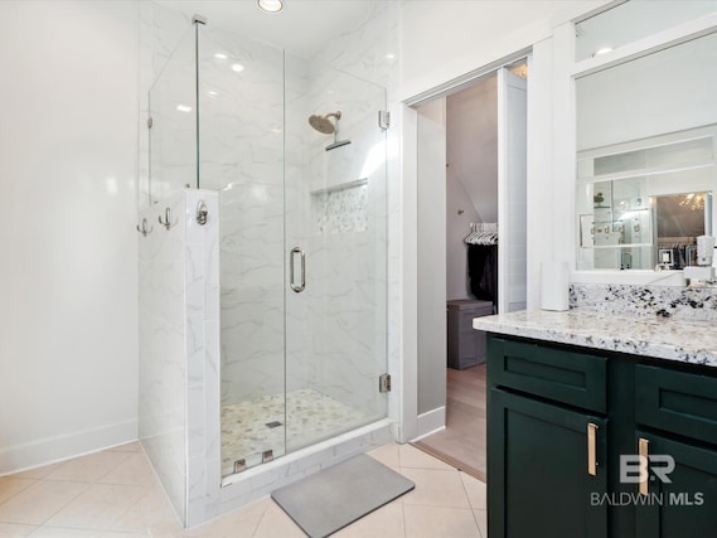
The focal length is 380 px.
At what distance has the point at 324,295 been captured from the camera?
2.86 meters

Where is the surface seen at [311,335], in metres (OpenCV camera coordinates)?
(-0.36, 0.51, 2.88)

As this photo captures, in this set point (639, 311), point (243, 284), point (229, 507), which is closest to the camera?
point (639, 311)

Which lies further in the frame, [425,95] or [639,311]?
[425,95]

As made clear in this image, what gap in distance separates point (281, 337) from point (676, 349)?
232cm

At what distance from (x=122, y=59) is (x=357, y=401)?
8.89ft

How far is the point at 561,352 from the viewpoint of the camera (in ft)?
3.74

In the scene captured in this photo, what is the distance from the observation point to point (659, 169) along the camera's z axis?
146 centimetres

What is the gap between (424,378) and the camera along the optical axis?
2566mm

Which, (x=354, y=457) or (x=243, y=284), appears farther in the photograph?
(x=243, y=284)

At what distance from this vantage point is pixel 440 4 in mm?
2153

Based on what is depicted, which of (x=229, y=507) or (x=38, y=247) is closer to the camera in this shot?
(x=229, y=507)

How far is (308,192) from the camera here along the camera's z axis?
2.81 metres

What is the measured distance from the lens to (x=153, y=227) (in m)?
2.09

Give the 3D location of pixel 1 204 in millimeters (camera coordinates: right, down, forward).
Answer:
(-1962, -353, 1989)

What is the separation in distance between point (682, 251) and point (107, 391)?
301 centimetres

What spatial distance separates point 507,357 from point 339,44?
2666 mm

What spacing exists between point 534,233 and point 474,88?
7.21ft

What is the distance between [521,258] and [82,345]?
2582mm

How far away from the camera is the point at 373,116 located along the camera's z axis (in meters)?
2.53

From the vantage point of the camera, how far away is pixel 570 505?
3.71 ft

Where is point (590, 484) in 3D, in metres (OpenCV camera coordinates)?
(0.65, 0.61, 1.09)

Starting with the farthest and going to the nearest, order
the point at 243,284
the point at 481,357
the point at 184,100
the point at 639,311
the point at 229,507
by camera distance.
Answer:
the point at 481,357 > the point at 243,284 > the point at 184,100 > the point at 229,507 > the point at 639,311
